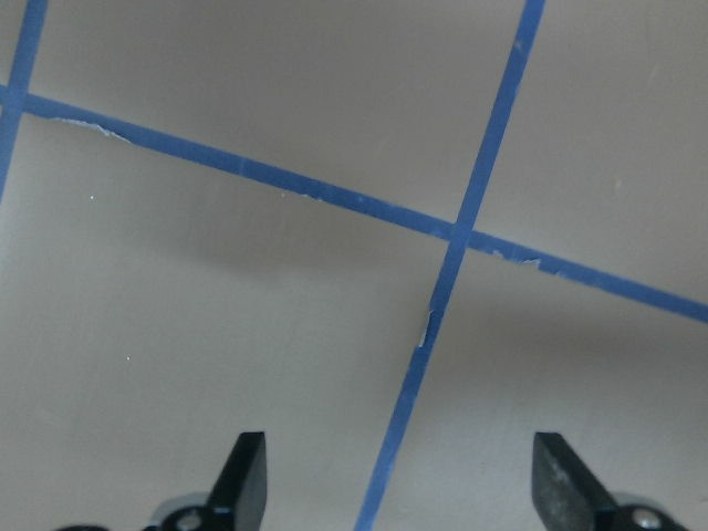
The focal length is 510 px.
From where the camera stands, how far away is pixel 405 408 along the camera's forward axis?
0.28 metres

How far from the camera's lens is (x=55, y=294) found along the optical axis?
0.27 meters

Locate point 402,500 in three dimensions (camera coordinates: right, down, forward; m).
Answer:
(0.026, 0.133, 0.292)

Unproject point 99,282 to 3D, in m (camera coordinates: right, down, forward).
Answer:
(-0.135, 0.008, 0.268)

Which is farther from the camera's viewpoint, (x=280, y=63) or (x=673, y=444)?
(x=673, y=444)

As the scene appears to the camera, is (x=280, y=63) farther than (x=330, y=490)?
No

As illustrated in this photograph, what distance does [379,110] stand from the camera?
0.27 meters

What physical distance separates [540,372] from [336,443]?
0.394ft

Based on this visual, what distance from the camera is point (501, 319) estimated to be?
0.28 metres

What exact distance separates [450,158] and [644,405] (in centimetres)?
17.9

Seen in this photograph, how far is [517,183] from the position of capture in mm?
273

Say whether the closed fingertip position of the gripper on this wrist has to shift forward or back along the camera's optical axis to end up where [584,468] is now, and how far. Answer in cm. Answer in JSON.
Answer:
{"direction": "back", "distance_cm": 3.4}

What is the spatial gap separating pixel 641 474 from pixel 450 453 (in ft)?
0.37

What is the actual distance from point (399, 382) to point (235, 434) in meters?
0.10

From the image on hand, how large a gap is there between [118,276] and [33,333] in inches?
2.16

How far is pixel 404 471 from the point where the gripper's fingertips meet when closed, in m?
0.14

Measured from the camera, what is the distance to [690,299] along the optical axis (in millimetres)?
286

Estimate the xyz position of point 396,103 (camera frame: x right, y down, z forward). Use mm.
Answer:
(20, -85, 265)

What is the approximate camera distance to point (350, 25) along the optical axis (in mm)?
259

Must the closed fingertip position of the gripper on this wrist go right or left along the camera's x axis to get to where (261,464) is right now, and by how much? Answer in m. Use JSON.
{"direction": "left", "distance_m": 0.039}

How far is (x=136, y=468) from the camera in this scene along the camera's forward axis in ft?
0.92

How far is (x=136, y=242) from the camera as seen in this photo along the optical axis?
0.27 m

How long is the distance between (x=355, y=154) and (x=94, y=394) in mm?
189

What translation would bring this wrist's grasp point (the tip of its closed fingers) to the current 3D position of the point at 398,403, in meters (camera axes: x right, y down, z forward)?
(0.011, 0.018, 0.124)
